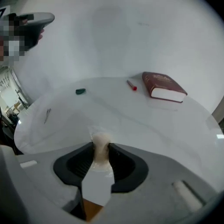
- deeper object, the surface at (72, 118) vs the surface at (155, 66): The surface at (155, 66).
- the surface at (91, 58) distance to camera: 35.5 cm.
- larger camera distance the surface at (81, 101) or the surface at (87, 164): The surface at (81, 101).
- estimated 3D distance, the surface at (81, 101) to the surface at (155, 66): 44.8 cm.
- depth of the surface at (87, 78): 46.8 cm.
